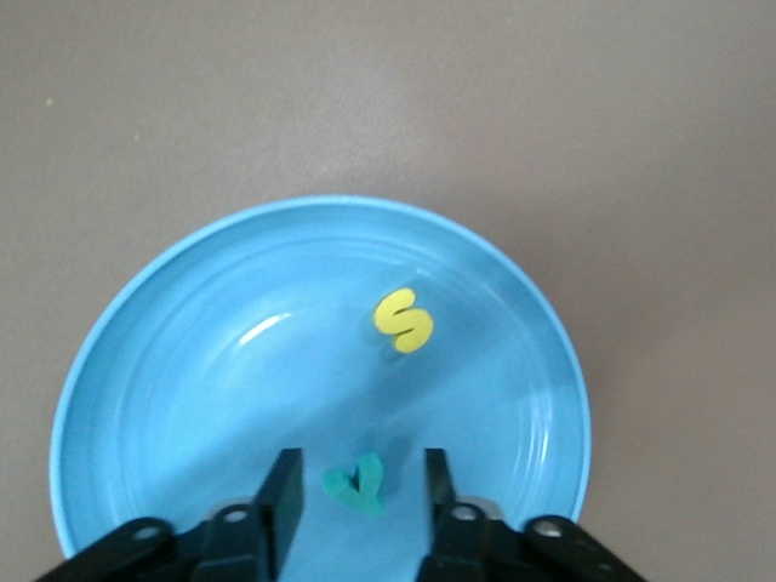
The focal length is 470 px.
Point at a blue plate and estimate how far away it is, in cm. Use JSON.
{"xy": [240, 351], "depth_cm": 18.3}
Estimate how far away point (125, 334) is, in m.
0.170
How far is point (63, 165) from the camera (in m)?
0.175
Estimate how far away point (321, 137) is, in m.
0.188
